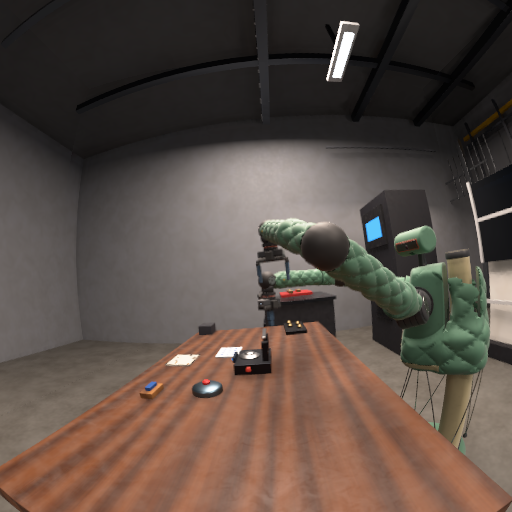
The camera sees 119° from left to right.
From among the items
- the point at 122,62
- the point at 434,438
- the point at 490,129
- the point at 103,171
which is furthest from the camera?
the point at 103,171

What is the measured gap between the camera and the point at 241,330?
5.996 ft

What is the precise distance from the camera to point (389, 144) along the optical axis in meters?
4.948

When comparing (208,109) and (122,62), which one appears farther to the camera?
(208,109)

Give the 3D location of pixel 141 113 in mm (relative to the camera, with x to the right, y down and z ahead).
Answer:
(-2462, -3063, 4308)

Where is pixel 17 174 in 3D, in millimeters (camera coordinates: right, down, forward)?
(-4871, -1665, 3164)

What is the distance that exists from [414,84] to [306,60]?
2.671 metres

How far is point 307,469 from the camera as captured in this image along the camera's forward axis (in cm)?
34.4

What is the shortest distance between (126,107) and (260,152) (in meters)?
3.099

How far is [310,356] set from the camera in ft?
3.465

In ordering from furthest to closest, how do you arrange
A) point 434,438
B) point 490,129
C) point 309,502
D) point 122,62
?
point 490,129 > point 122,62 > point 434,438 > point 309,502

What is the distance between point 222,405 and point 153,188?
5422mm

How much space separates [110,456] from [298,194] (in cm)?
506.4

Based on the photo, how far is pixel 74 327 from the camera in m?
4.748

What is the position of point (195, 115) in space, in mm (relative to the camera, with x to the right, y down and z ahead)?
(-1346, -3126, 4778)

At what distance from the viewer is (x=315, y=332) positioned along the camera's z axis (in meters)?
1.509

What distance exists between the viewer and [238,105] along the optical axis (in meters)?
4.626

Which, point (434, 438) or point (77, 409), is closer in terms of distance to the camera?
point (434, 438)

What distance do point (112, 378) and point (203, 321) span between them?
234.5cm

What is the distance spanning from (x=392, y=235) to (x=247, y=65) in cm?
342.9

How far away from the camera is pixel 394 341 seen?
2864mm

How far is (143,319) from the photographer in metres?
4.926

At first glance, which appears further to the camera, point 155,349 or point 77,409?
point 155,349
